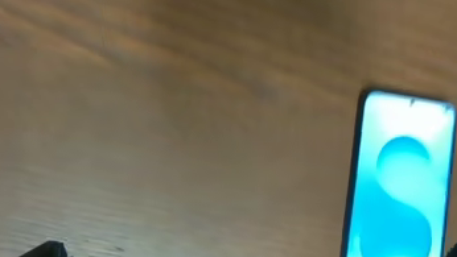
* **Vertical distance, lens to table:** 11.1 in.
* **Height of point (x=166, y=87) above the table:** 0.0 in.
